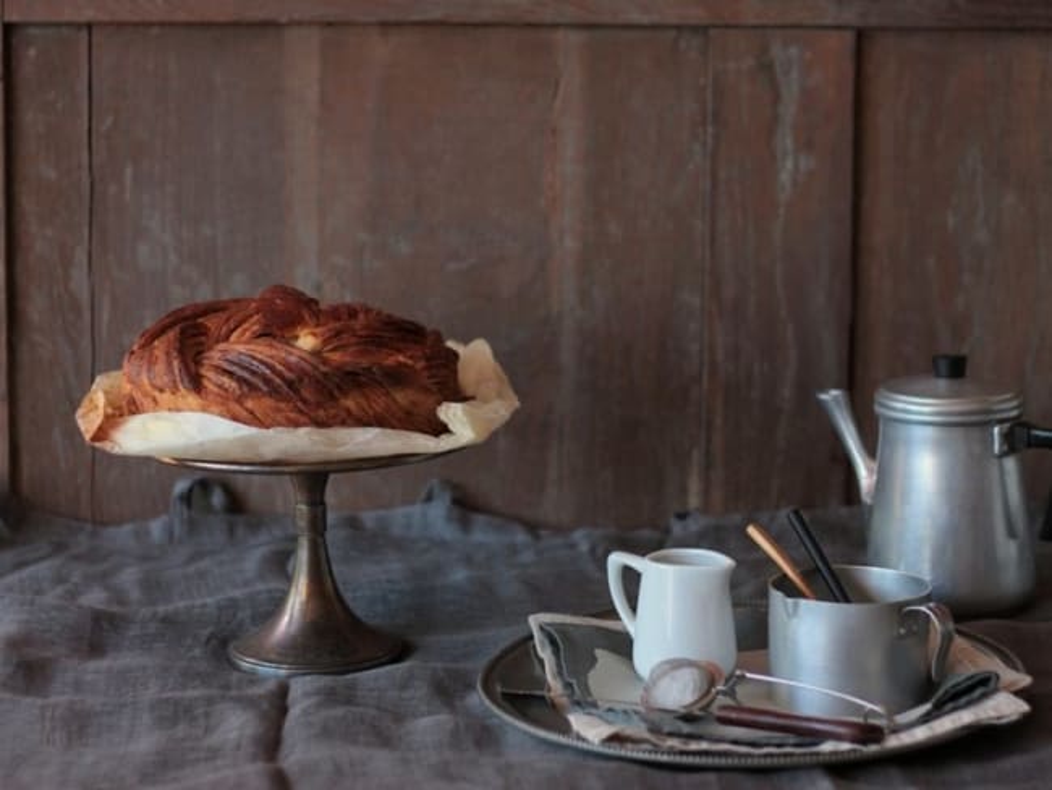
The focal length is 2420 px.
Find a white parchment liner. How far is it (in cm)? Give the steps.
Pixel: (296, 441)
Edge pixels: (86, 437), (517, 405)
Span in pixels = √((517 − 86)² + (437 − 405)²) = 432 px
True span ≈ 28.7 cm
Distance from the camera = focal length × true span / span in pixels = 2420 × 28.7 / 432 = 160.8 cm
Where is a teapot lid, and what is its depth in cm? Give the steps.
Pixel: (945, 397)
Edge pixels: (876, 395), (1022, 400)
Span in pixels = √((1022 − 876)² + (400 − 395)²) = 146 px
True span ≈ 10.4 cm
Distance from the camera = focal length × true span / span in pixels = 2420 × 10.4 / 146 = 172.4 cm
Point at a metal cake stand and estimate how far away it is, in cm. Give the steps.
Pixel: (311, 586)
Edge pixels: (305, 463), (318, 674)
Span in pixels = √((318 − 305)² + (674 − 463)²) = 211 px
True span ≈ 14.5 cm
Distance from the camera = focal length × true span / span in pixels = 2420 × 14.5 / 211 = 166.3 cm
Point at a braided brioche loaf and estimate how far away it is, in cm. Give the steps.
Pixel: (292, 363)
Edge pixels: (127, 356), (453, 373)
Span in pixels = √((453 − 127)² + (373 − 356)²) = 326 px
True span ≈ 22.1 cm
Distance from the camera = focal length × true span / span in pixels = 2420 × 22.1 / 326 = 164.1 cm
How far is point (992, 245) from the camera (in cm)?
207.8
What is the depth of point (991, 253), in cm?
208.0
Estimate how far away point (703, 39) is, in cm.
202.0
